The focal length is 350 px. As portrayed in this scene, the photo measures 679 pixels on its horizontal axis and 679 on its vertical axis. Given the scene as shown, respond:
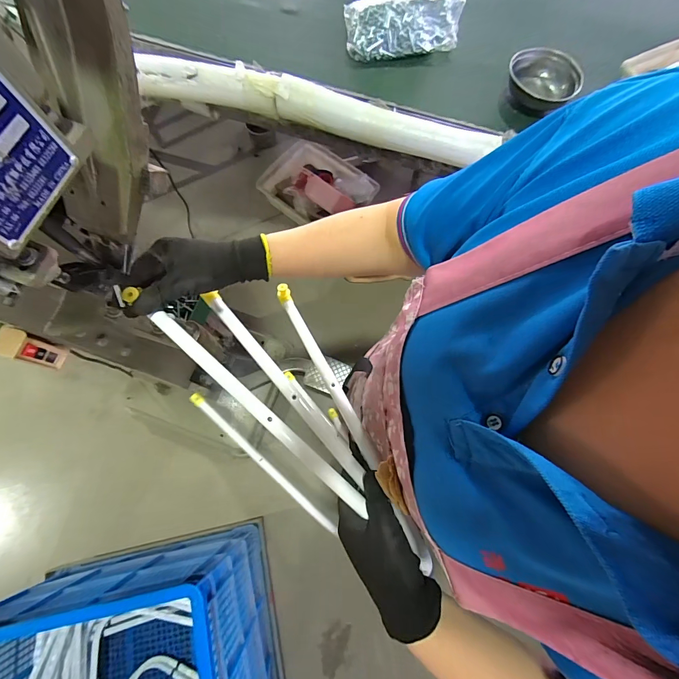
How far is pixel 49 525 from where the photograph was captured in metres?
1.346

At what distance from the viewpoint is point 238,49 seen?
864 millimetres

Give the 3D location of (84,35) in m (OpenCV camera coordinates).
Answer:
(-0.157, -0.187, 0.215)

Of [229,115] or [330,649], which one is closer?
[229,115]

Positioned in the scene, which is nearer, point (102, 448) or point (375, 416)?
point (375, 416)

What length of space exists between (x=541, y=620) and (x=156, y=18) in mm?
1246

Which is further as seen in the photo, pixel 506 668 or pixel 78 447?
pixel 78 447

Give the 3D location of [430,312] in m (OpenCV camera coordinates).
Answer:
(0.066, -0.019, 0.253)

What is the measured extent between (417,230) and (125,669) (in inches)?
60.89

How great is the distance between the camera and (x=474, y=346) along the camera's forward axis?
0.723ft

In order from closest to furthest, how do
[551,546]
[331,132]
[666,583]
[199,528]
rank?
[666,583] → [551,546] → [331,132] → [199,528]

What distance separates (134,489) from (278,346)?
789 millimetres

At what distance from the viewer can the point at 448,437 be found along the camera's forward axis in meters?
0.228

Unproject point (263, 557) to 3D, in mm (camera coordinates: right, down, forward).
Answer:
(-256, 732, 1173)

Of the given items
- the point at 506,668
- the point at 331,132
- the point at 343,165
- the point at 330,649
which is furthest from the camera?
the point at 343,165

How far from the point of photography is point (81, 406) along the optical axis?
1391 millimetres

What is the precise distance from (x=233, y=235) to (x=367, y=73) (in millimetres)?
1079

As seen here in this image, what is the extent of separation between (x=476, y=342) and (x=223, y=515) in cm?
140.3

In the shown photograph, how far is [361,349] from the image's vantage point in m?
1.495

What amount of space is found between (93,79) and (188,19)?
90.3cm

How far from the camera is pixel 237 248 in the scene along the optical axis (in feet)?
1.282

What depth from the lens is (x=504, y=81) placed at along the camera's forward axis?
81.4 centimetres

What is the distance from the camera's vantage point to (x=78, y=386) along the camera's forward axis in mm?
1406
